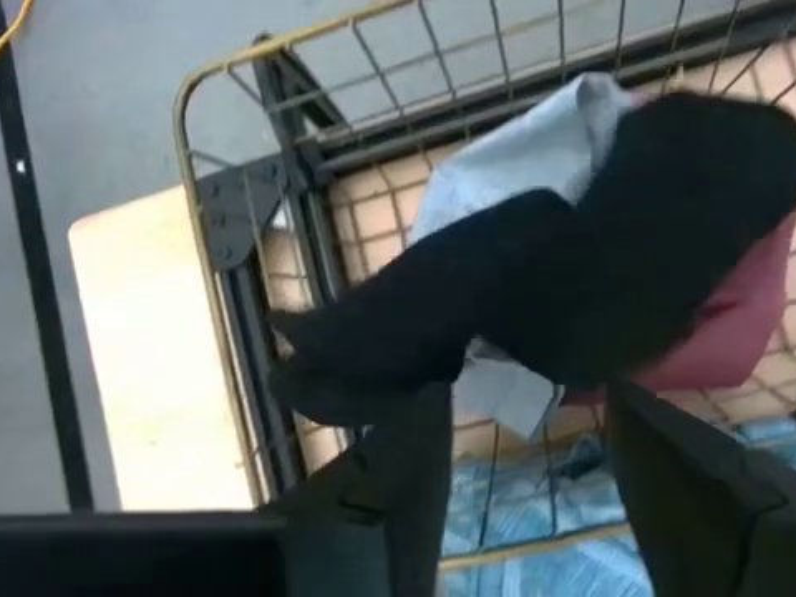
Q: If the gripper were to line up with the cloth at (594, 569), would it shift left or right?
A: right
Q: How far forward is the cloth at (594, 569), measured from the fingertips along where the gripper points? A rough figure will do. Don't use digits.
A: eighty-one millimetres
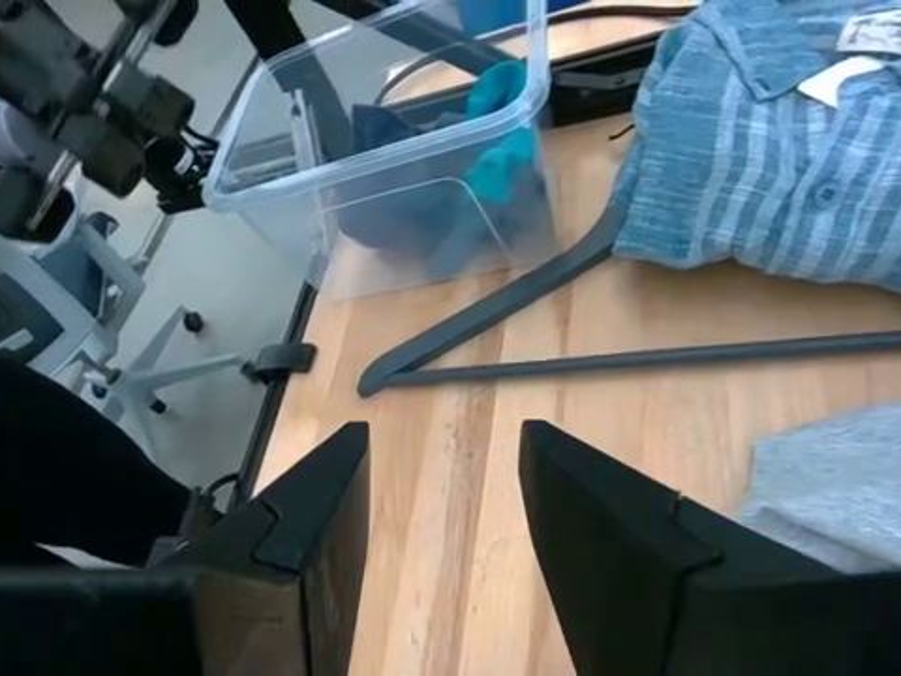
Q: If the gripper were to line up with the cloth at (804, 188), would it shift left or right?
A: right
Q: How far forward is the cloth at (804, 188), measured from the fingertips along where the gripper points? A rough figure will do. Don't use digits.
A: two hundred thirty-three millimetres
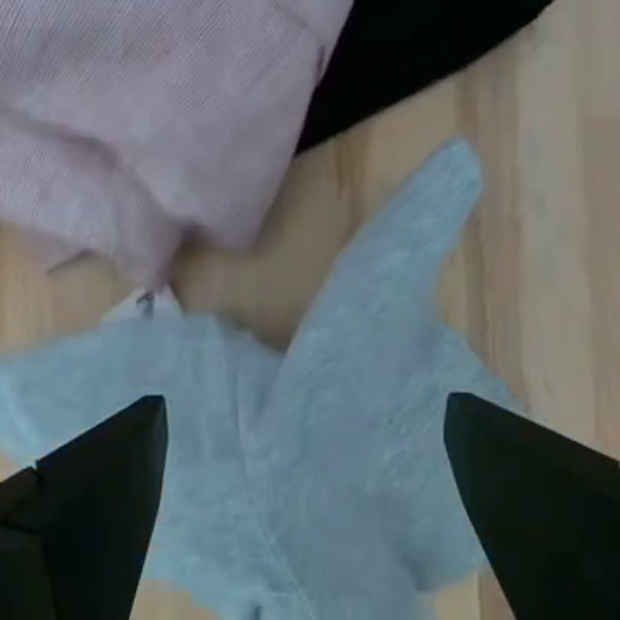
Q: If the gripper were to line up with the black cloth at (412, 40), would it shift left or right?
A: right
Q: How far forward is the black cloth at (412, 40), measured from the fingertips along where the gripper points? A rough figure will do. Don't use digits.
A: one hundred twenty-nine millimetres
